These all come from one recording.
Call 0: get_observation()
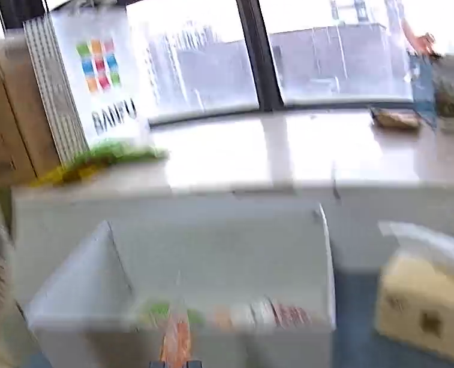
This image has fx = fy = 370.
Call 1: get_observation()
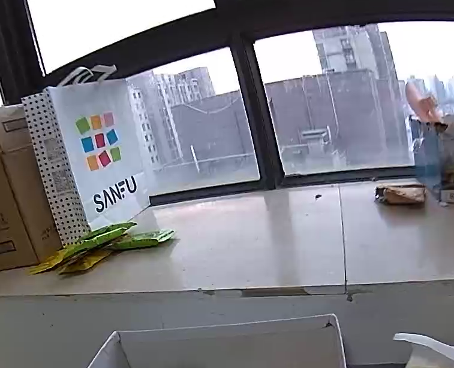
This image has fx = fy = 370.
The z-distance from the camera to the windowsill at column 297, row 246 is 59 centimetres.
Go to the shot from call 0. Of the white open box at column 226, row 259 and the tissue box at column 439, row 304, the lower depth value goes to the tissue box.
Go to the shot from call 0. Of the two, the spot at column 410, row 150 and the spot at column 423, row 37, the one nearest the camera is the spot at column 410, row 150.
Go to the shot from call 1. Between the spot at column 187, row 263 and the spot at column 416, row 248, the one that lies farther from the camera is the spot at column 187, row 263.
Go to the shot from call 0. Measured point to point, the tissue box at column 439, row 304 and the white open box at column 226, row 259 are 27 centimetres apart.
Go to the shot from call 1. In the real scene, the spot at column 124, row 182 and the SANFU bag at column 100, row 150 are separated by 13 centimetres, point to point.
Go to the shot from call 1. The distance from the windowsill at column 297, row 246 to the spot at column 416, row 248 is 19 centimetres.
